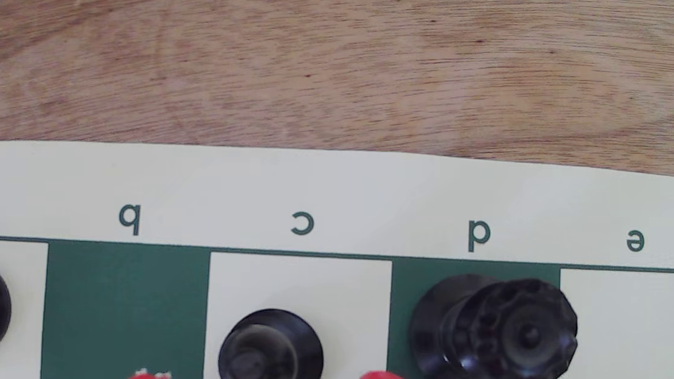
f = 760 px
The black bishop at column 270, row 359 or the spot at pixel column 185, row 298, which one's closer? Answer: black bishop at column 270, row 359
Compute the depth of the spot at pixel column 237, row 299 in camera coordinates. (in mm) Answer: 155
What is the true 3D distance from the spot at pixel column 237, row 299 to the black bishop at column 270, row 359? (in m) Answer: 0.027
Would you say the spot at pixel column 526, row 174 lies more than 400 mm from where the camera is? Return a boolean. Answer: false
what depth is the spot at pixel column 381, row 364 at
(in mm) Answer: 152
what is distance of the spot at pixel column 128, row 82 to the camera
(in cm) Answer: 16.6
